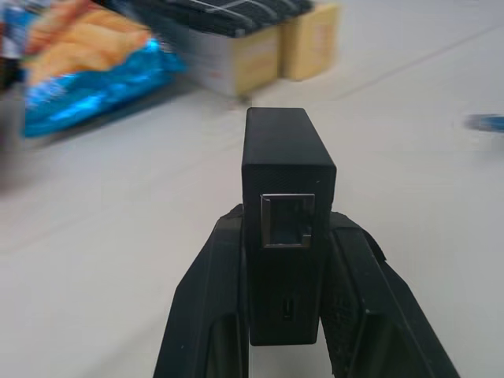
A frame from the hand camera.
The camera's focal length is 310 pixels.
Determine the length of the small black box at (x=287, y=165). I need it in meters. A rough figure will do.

0.07 meters

